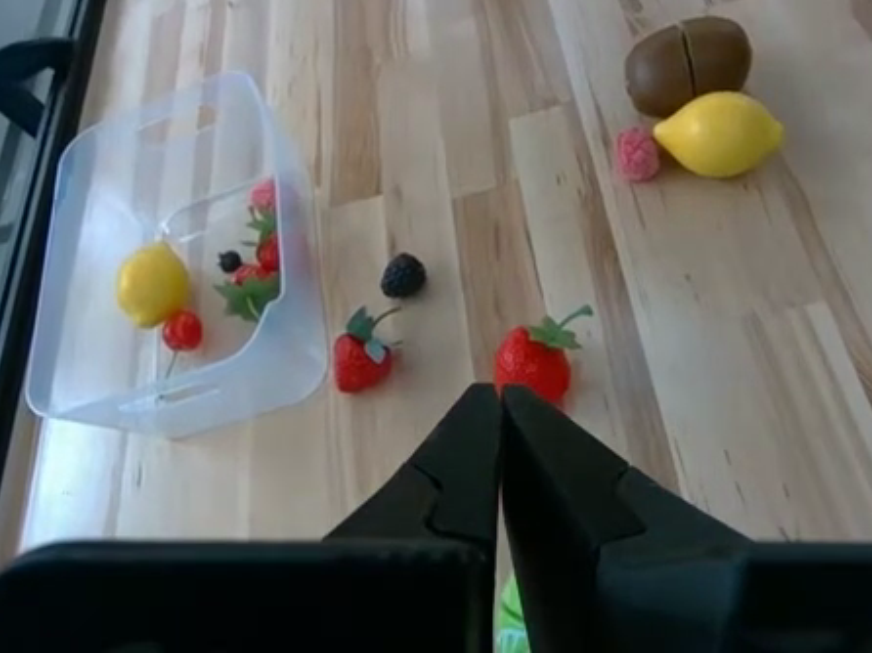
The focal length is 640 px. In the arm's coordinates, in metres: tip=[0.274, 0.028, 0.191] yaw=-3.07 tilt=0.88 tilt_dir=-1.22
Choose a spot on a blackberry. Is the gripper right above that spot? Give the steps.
Blackberry: pixel (401, 274)
Where the gripper would land: (616, 550)
Offset right in the image: about -0.097 m
Offset up in the image: about 0.144 m
Image right, in the arm's axes = (cos(yaw), sin(yaw)) = (cos(-3.07), sin(-3.07)) = (-0.997, -0.072)
Image up, in the arm's axes = (-sin(yaw), cos(yaw)) = (0.072, -0.997)
Move = offset right * image right + offset up * image up = -0.097 * (-0.997, -0.072) + 0.144 * (0.072, -0.997) = (0.107, -0.137) m
Goal = tip + move = (0.274, 0.028) + (0.107, -0.137) = (0.381, -0.109) m
Distance to move = sqrt(0.107^2 + (-0.137)^2) = 0.174 m
Lined up (within 0.02 m)? 0.174 >= 0.02, so no
